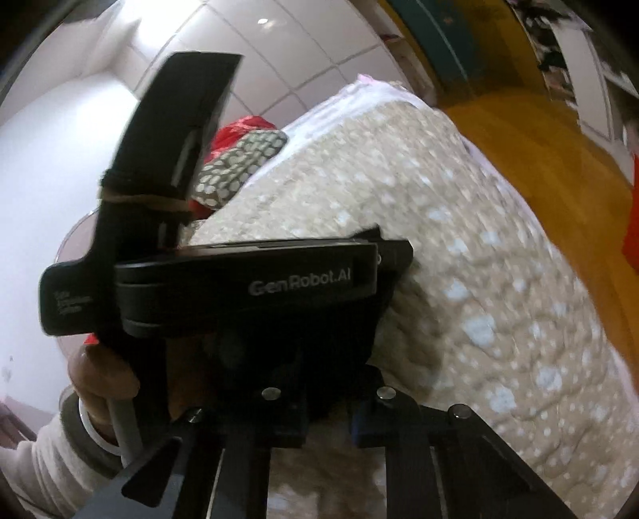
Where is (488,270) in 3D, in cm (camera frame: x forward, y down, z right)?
(11.9, -0.8, 9.7)

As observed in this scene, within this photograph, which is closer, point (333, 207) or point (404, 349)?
point (404, 349)

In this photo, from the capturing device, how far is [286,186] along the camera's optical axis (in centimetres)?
42.7

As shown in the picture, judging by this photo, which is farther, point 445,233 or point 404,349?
point 445,233

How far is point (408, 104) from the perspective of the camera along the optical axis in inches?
16.34

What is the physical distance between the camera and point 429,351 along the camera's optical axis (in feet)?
0.374

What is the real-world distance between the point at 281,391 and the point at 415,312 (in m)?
0.087

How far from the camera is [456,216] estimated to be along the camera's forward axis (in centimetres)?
15.4

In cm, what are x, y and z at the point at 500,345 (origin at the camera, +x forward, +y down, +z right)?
(9.3, 3.0, 8.6)

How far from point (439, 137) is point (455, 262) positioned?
8.52 inches

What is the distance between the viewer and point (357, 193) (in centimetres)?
24.6

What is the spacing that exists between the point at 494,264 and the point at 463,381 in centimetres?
7.2

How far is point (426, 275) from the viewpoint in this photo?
140 mm

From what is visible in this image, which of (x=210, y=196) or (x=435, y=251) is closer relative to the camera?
(x=435, y=251)

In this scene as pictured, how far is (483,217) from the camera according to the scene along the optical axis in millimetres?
144

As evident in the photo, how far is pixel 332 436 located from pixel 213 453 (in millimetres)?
71

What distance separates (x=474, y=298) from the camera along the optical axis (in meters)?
0.115

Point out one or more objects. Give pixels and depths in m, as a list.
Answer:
- dotted green pillow (235,167): 0.774 m
